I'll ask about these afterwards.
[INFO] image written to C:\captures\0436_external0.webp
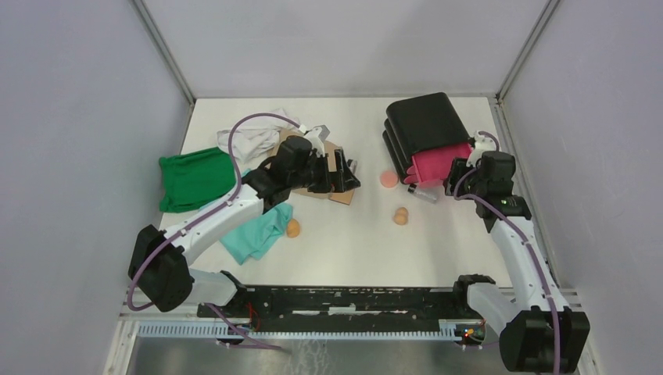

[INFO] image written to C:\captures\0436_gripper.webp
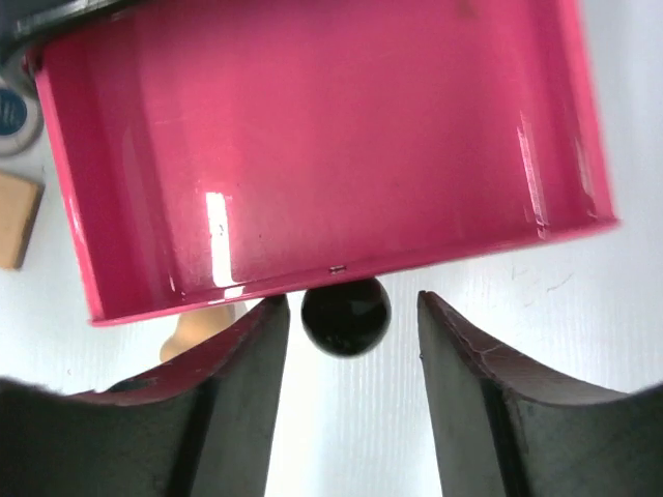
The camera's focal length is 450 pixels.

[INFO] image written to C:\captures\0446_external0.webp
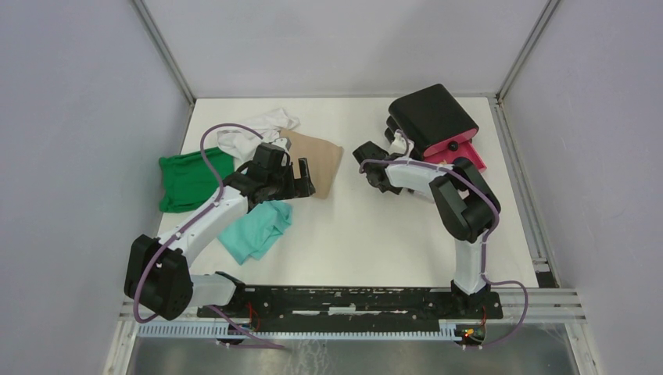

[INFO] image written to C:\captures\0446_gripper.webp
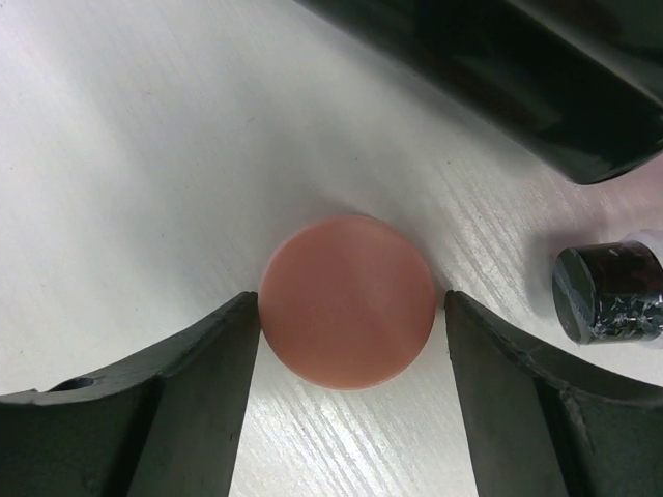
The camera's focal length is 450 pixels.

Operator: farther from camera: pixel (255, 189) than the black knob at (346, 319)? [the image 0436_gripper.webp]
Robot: Yes
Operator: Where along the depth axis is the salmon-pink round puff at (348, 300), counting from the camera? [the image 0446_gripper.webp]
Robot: Close to 13.7 cm.
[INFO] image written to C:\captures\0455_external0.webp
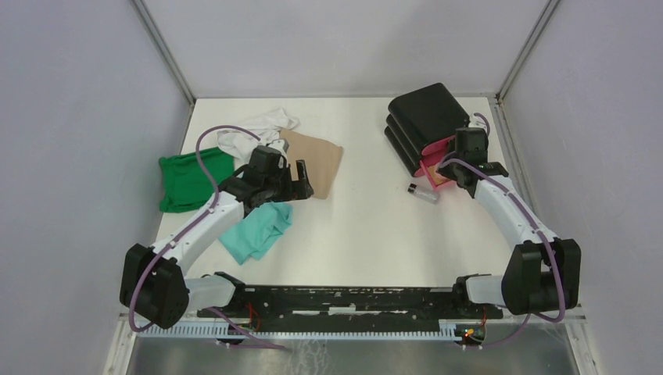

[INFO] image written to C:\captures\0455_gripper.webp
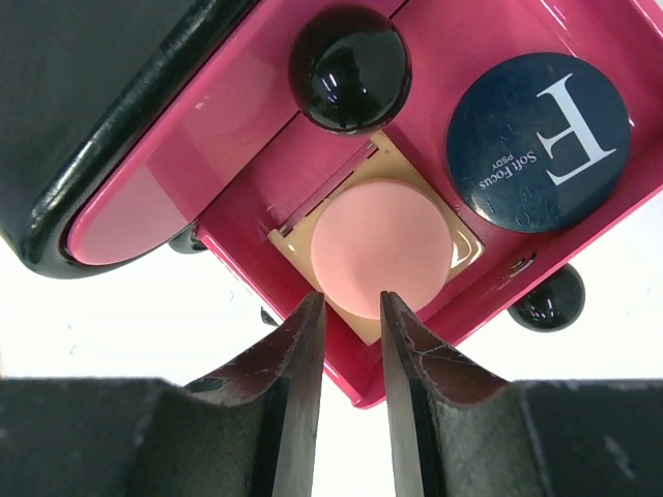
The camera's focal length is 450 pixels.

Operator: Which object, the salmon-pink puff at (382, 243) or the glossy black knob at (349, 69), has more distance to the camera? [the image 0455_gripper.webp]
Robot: The salmon-pink puff, I'd say.
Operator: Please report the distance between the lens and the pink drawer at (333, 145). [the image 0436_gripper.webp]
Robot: Around 16.4 cm.
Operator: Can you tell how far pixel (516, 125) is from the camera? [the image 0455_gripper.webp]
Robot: Estimated at 15.9 cm.
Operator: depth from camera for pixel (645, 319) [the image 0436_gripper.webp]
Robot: Its depth is about 25.7 cm.
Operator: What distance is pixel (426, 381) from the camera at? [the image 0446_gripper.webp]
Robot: Around 15.4 cm.
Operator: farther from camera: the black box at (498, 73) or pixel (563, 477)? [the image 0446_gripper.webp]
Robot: The black box at (498, 73) lies farther out.
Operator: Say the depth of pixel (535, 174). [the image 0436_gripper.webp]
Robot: 15.2 cm from the camera.
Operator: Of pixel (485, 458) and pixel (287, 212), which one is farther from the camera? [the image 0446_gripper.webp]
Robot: That would be pixel (287, 212).
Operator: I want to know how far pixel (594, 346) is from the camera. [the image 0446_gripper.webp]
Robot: Roughly 14.8 cm.
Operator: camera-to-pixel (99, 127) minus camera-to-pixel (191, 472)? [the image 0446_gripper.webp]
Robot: Depth difference is 6.3 cm.
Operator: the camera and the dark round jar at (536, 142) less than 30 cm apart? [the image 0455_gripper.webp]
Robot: Yes
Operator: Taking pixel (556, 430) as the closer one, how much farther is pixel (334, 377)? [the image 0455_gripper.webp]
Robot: Roughly 15.1 cm farther from the camera.
